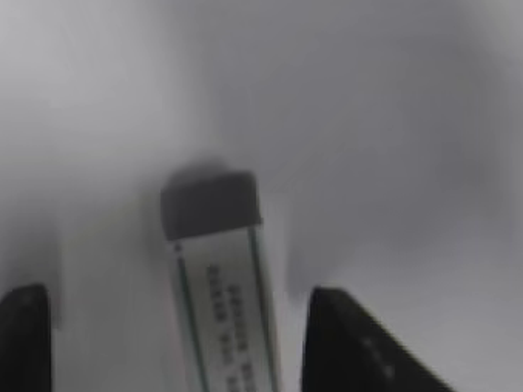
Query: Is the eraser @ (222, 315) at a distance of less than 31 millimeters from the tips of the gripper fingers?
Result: yes
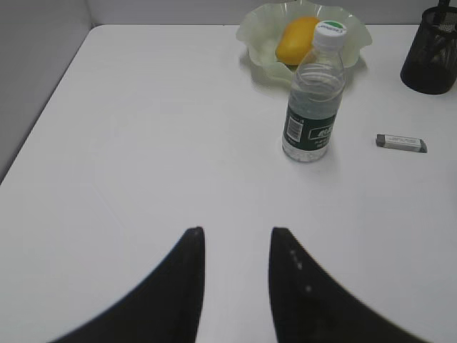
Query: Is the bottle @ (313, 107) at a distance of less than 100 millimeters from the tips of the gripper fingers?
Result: no
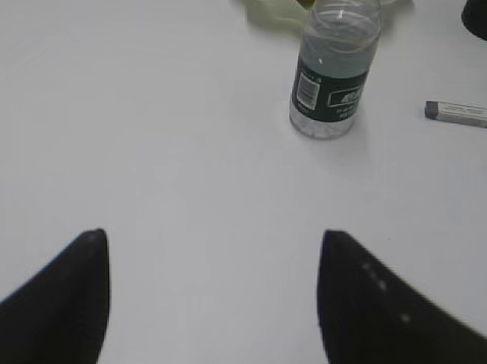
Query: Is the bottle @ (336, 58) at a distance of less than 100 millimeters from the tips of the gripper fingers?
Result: no
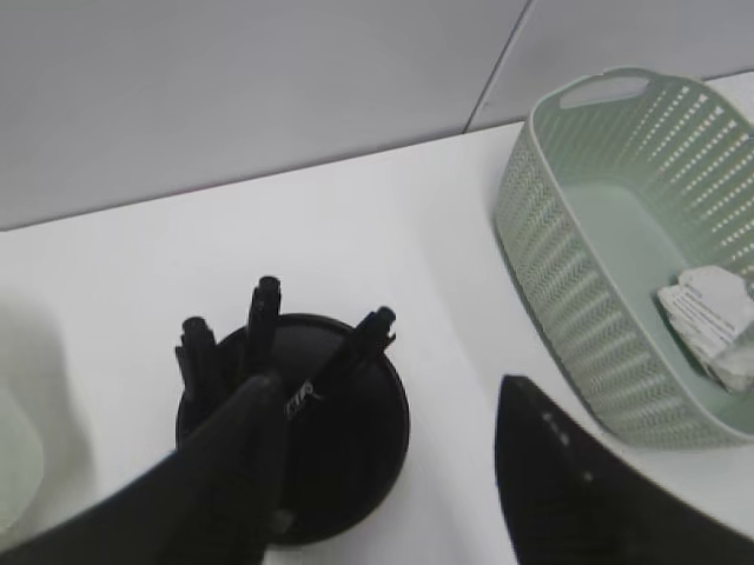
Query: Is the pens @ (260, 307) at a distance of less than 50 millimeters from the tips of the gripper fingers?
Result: no
